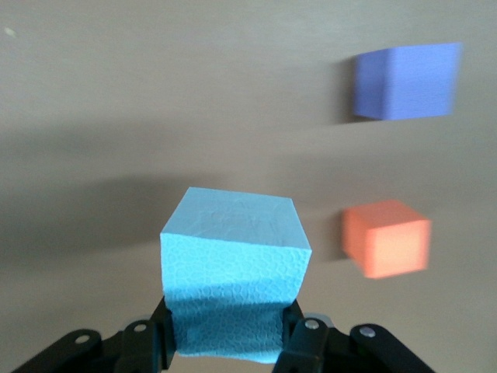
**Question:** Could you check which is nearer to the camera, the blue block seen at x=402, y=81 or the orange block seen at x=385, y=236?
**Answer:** blue block

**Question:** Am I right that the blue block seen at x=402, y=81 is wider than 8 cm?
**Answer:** nope

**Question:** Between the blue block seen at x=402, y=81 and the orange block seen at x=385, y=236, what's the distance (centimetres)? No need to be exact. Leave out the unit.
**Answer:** 15

